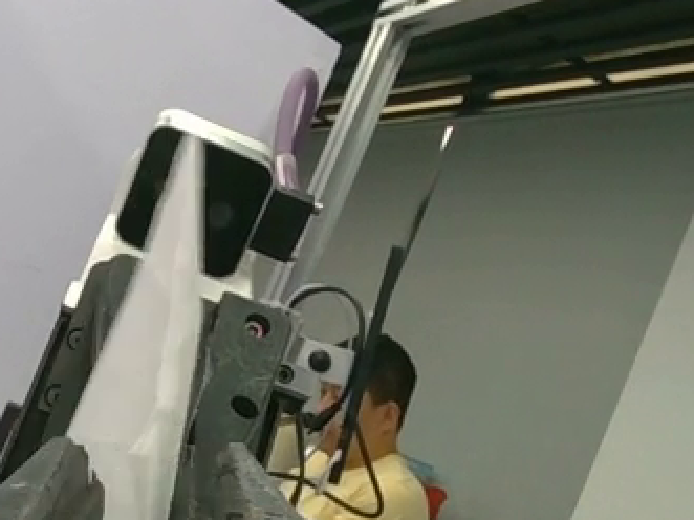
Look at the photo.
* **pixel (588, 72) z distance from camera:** 3.61m
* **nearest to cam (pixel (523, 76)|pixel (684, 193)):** Pixel (684, 193)
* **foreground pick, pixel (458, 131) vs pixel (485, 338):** Pixel (485, 338)
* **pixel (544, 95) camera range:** 3.80m
